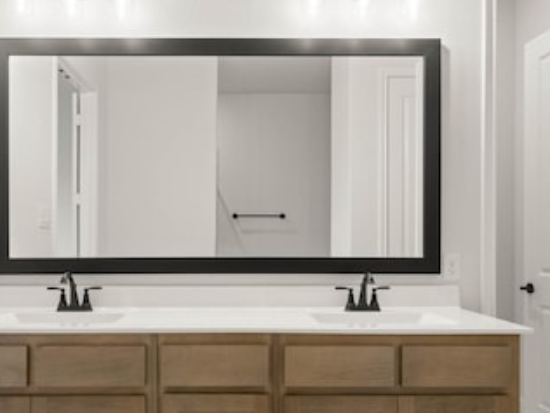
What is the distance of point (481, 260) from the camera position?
2.68 m

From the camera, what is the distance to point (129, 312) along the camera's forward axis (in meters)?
2.42

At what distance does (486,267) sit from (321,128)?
0.90 metres

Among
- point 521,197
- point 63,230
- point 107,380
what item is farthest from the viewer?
point 521,197

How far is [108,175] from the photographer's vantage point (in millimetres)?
2568

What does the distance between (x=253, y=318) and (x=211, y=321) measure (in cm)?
17

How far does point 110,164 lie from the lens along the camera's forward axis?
257cm

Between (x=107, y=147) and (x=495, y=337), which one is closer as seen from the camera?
(x=495, y=337)

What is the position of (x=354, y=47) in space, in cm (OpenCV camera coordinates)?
(32, -65, 269)

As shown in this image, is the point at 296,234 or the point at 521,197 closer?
the point at 296,234

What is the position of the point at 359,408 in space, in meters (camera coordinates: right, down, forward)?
(0.27, 0.66, 2.03)

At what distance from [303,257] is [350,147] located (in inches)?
19.4

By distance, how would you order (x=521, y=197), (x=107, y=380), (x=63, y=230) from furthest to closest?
1. (x=521, y=197)
2. (x=63, y=230)
3. (x=107, y=380)

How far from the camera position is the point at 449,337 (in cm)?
207

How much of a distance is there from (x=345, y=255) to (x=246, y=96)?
78cm

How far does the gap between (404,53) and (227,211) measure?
3.24 feet

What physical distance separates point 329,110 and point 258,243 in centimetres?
62

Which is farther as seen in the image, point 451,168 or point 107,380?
point 451,168

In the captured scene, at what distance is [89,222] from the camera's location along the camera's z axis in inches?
101

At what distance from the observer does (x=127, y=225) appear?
256 centimetres

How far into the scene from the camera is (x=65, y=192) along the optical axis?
2559mm

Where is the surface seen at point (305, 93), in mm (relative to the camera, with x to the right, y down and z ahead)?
(121, -465, 2650)

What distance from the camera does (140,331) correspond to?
199 centimetres
